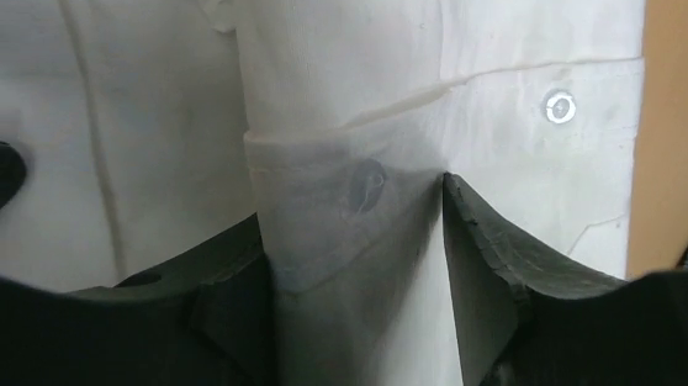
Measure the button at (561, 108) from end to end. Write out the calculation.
Actual span ~ 1.2 cm
Edges: (561, 91), (561, 123)
Span in pixels = 123 - 91 = 32 px
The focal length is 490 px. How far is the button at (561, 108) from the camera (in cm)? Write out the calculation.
Distance = focal length * actual span / span in pixels = 490 * 1.2 / 32 = 18.4 cm
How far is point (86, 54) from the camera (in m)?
0.127
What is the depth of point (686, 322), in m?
0.032
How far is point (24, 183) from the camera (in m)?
0.129
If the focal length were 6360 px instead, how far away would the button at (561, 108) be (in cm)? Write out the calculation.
Distance = focal length * actual span / span in pixels = 6360 * 1.2 / 32 = 238.5 cm
